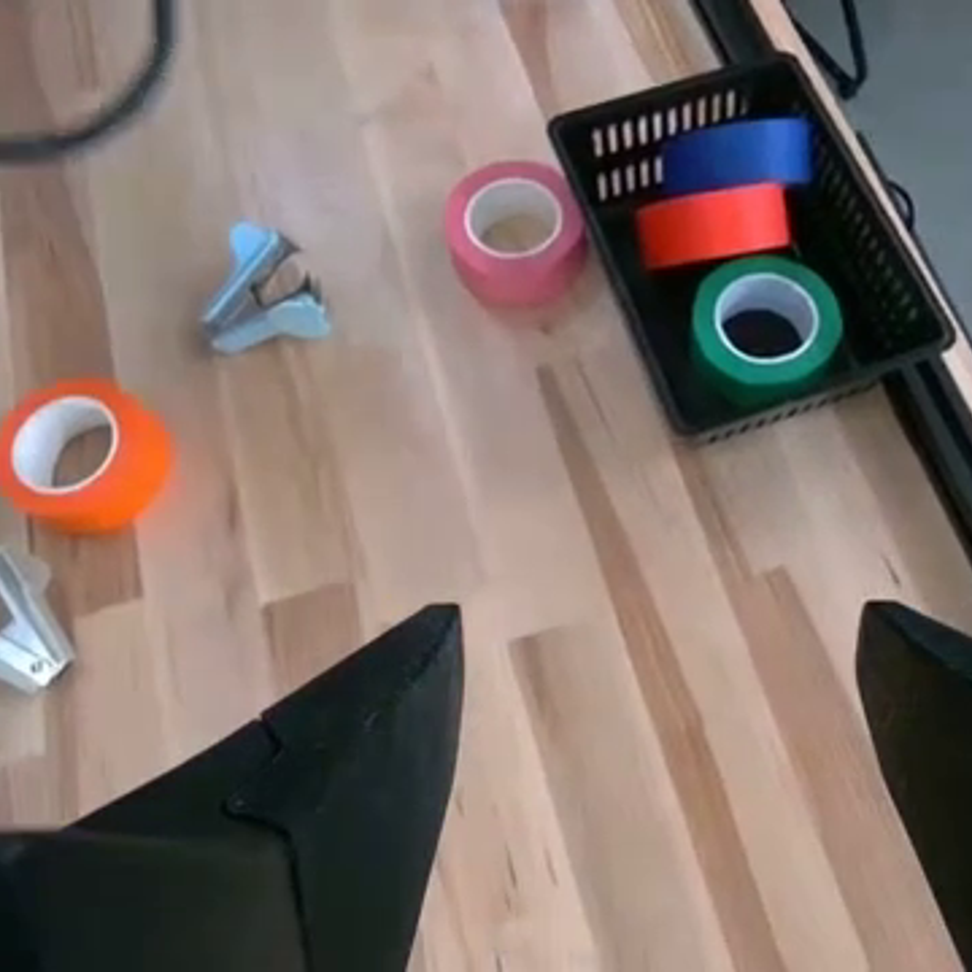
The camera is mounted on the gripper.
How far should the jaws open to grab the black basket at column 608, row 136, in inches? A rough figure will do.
4 in.
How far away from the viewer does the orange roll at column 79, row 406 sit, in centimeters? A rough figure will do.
36 cm.
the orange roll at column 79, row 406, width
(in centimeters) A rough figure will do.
6 cm.
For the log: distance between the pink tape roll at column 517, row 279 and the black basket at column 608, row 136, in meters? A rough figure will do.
0.07 m.
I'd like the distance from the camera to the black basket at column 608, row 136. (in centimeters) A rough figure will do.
38 cm.
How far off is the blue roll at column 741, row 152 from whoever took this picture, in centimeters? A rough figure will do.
34 cm.
